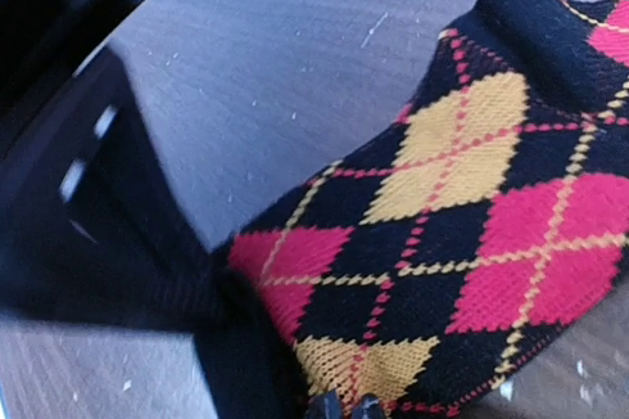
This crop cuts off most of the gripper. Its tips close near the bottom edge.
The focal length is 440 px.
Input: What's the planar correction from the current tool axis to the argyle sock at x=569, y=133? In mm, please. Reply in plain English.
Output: That's 56 mm to the right and 58 mm up.
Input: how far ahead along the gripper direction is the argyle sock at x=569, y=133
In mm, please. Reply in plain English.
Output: About 33 mm along the axis.
